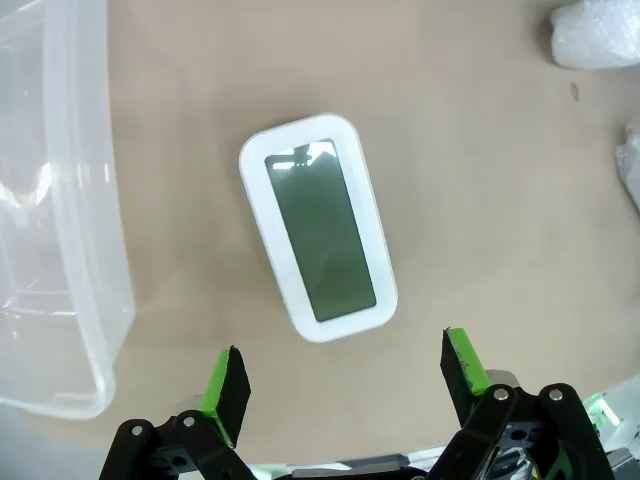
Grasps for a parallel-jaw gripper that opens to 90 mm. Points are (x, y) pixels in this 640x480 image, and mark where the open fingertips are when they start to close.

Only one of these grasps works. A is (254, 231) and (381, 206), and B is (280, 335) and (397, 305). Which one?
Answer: A

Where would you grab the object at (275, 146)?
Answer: [[255, 244], [383, 206]]

